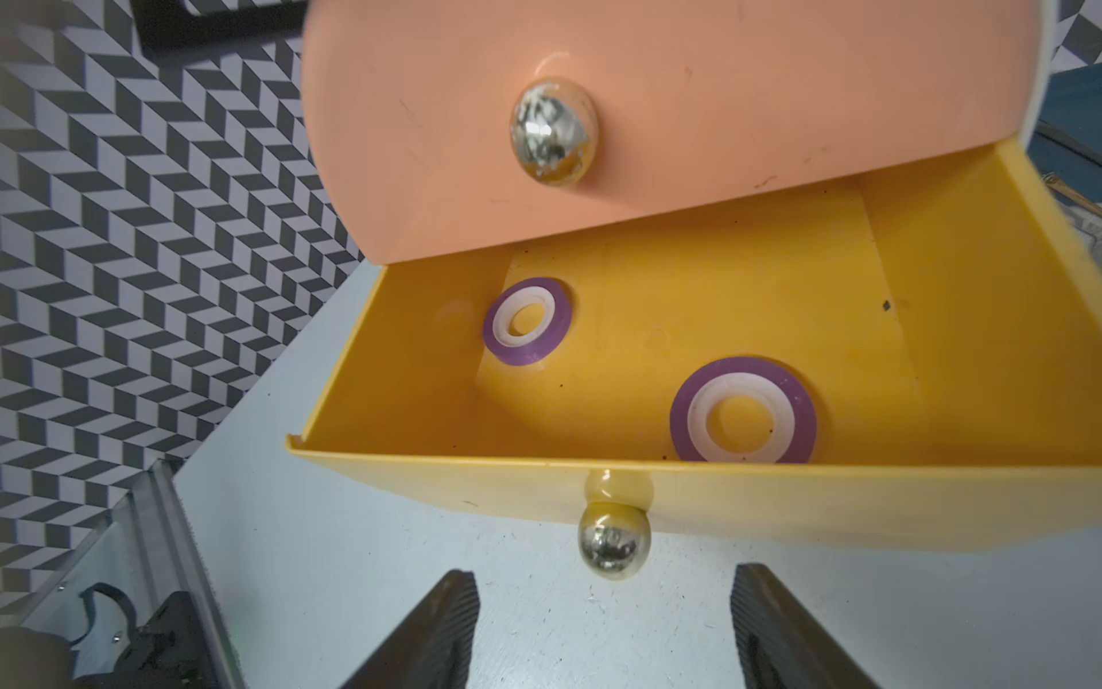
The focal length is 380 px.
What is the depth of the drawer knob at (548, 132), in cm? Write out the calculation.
True size: about 2.1 cm
Edge pixels: (511, 138), (597, 125)
Size in pixels = sqrt((597 - 511)^2 + (138 - 125)^2) = 87 px
Depth = focal length * true size / size in pixels = 380 * 2.1 / 87 = 9.2 cm
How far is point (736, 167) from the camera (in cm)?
10.2
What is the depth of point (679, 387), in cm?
17.8
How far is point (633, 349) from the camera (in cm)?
19.5
